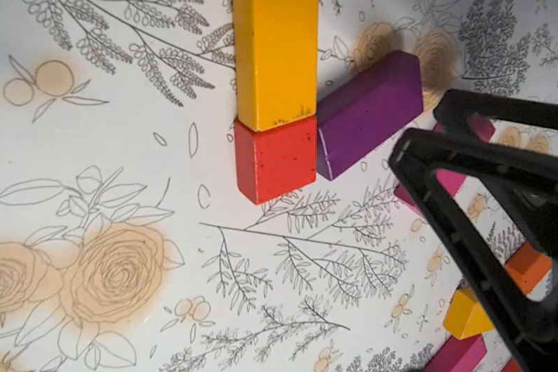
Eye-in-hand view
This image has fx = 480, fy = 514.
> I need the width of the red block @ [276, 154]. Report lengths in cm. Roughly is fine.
Just about 3 centimeters.
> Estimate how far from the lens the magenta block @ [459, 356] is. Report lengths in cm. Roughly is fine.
Roughly 34 centimeters.
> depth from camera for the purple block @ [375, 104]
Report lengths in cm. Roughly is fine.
I'd say 20 centimeters.
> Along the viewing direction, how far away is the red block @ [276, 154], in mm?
184 millimeters.
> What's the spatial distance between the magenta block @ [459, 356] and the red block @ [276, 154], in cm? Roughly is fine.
They're about 26 centimeters apart.
